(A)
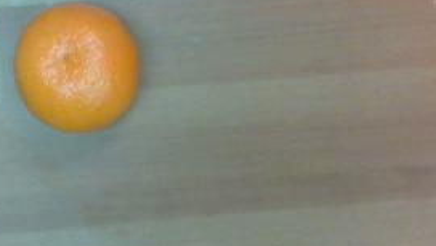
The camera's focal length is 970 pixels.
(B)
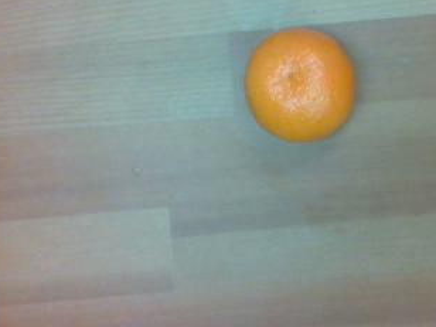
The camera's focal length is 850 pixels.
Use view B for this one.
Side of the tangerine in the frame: right.
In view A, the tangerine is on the left.
